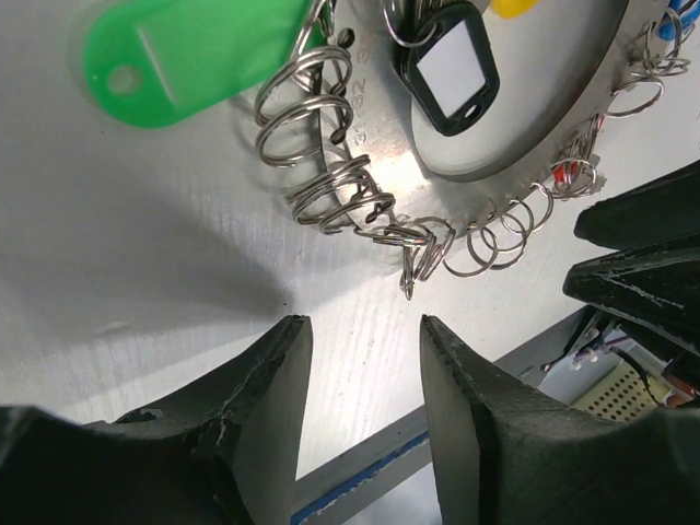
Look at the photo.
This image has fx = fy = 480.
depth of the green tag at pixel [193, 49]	9 cm
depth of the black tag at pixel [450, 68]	12 cm
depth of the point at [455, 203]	17 cm
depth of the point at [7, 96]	8 cm
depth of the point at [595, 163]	22 cm
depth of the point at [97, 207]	10 cm
